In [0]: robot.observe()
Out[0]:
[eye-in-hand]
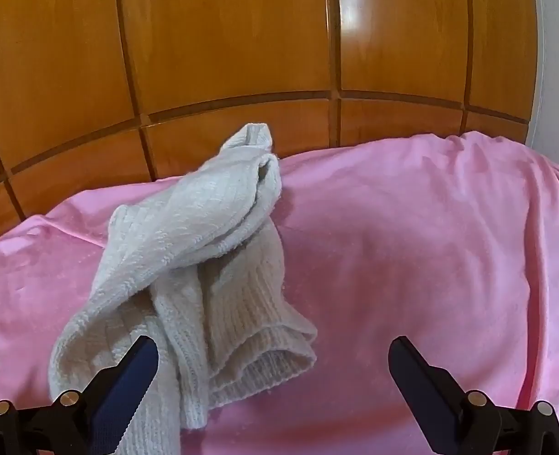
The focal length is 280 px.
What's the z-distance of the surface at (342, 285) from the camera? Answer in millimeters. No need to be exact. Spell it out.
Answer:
two hundred eighty-three millimetres
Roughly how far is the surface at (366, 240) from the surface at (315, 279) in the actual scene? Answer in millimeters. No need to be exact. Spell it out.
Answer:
ninety-six millimetres
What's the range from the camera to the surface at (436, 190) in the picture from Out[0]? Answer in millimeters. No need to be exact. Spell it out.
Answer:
four hundred sixty-two millimetres
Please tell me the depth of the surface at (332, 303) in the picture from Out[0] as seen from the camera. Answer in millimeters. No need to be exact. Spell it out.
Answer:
two hundred sixty-three millimetres
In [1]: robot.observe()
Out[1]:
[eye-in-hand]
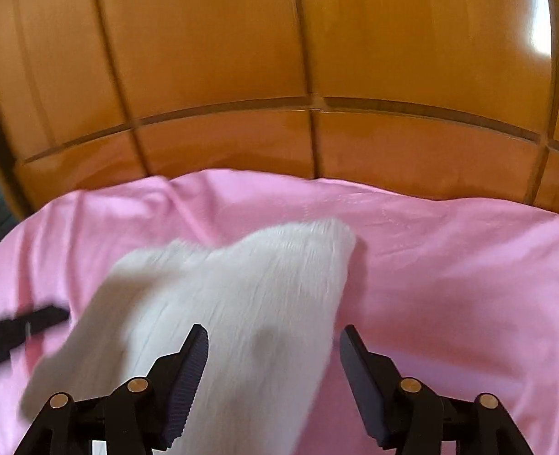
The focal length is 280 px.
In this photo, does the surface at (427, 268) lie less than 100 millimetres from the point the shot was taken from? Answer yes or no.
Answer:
no
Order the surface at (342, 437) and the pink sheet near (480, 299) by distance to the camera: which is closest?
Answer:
the surface at (342, 437)
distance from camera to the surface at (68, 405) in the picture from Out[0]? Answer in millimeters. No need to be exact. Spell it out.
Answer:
fifty-three millimetres
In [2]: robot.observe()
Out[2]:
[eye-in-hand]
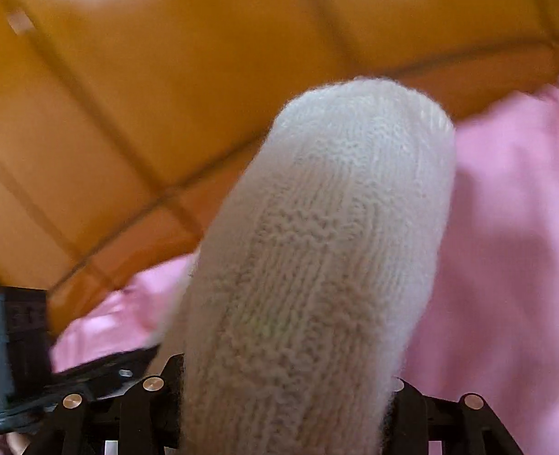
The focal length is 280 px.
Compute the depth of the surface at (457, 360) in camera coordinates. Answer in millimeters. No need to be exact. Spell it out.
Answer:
one hundred ninety millimetres
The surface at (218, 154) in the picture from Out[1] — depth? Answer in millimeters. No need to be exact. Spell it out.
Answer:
four hundred ninety-nine millimetres
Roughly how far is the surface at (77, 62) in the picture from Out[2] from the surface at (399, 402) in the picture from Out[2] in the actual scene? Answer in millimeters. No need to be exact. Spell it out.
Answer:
five hundred sixty-three millimetres
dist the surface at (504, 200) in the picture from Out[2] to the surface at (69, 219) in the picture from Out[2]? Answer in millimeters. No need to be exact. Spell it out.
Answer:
seven hundred eighty-six millimetres
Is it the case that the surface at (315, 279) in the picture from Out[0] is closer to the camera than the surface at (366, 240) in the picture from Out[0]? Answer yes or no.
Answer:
yes
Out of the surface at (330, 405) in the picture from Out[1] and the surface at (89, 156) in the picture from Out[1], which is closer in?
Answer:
the surface at (330, 405) in the picture from Out[1]
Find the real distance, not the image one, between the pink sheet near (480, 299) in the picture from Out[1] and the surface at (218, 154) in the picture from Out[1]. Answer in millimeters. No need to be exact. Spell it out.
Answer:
four hundred sixty-four millimetres
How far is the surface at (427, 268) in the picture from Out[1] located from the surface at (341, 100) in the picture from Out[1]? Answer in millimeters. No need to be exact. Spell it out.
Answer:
two hundred fifty-eight millimetres
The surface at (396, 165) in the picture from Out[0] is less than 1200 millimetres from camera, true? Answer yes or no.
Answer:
yes
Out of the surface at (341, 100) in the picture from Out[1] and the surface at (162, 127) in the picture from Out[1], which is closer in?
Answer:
the surface at (341, 100) in the picture from Out[1]
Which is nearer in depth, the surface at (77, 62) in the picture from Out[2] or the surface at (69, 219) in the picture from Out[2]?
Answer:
the surface at (77, 62) in the picture from Out[2]
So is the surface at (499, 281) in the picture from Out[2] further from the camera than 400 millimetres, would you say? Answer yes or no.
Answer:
no
